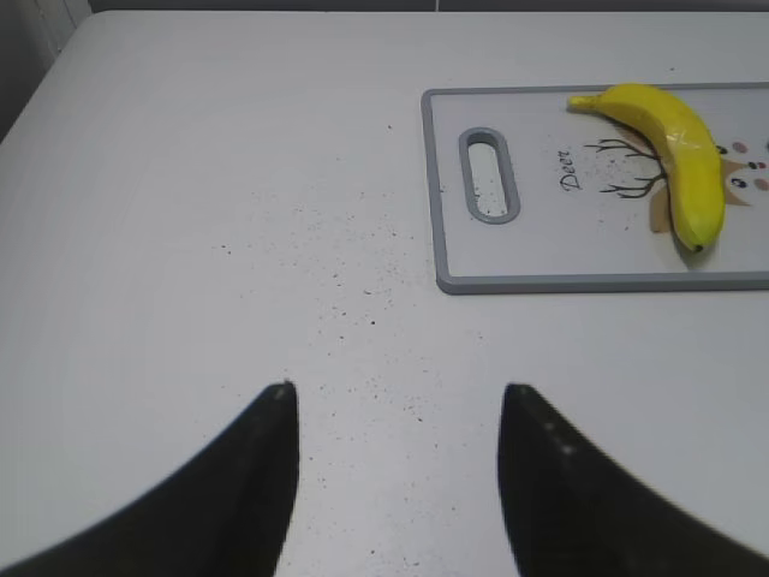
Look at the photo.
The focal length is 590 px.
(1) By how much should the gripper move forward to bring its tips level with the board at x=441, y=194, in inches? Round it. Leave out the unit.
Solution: 14
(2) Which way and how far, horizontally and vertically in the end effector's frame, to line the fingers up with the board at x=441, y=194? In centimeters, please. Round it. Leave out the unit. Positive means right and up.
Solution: +4, -3
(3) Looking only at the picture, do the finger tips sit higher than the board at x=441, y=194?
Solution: no
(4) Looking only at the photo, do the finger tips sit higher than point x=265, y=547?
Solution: yes
